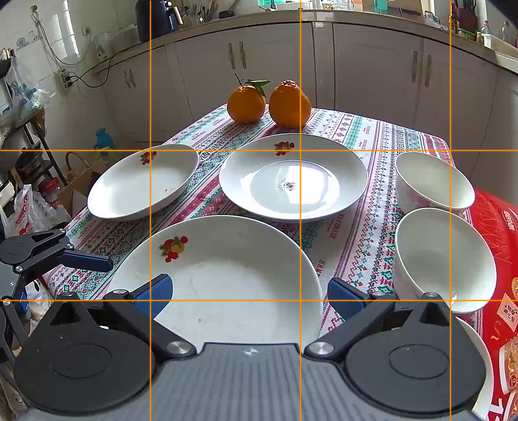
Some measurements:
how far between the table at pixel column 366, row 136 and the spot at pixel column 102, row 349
47.2 centimeters.
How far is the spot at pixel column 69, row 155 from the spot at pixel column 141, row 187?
153.5 centimeters.
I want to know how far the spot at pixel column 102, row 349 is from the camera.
4.7 centimeters.
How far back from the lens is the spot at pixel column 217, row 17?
116.3 centimeters.
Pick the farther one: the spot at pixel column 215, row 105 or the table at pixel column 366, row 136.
The spot at pixel column 215, row 105.
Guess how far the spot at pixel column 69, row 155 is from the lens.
131.1 centimeters.
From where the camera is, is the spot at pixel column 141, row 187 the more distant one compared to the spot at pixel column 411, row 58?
Nope.
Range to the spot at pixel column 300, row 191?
29.5 centimeters.
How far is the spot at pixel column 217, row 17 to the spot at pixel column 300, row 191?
160.7 centimeters.
